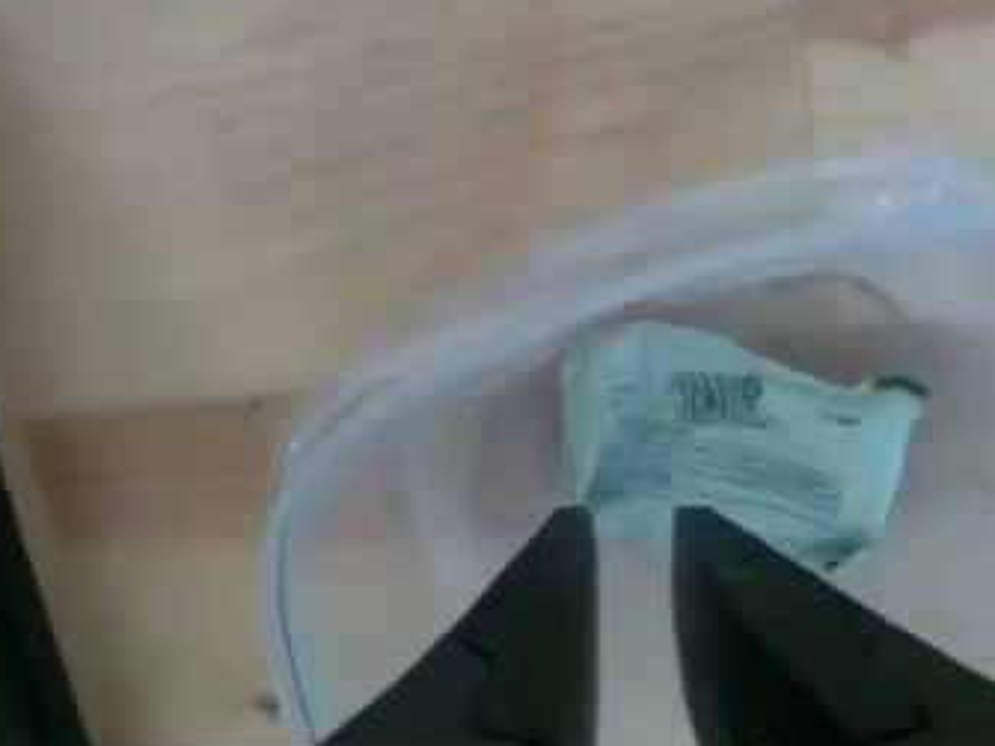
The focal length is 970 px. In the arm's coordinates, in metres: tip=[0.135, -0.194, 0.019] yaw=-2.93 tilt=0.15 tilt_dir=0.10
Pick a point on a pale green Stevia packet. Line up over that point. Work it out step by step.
Pale green Stevia packet: at (702, 423)
Going straight down, the gripper lands at: (630, 502)
Offset right in the picture: about 0.008 m
Offset up in the picture: about 0.010 m
Picture right, in the arm's axes = (cos(yaw), sin(yaw)) = (cos(-2.93), sin(-2.93)) = (-0.978, -0.210)
Picture up, in the arm's axes = (-sin(yaw), cos(yaw)) = (0.210, -0.978)
Move = offset right * picture right + offset up * picture up = 0.008 * (-0.978, -0.210) + 0.010 * (0.210, -0.978) = (-0.006, -0.011) m
Goal = tip + move = (0.135, -0.194) + (-0.006, -0.011) = (0.129, -0.205) m
Distance to move = sqrt((-0.006)^2 + (-0.011)^2) = 0.013 m
Lined up to begin with (within 0.02 m)? 0.013 < 0.02, so yes
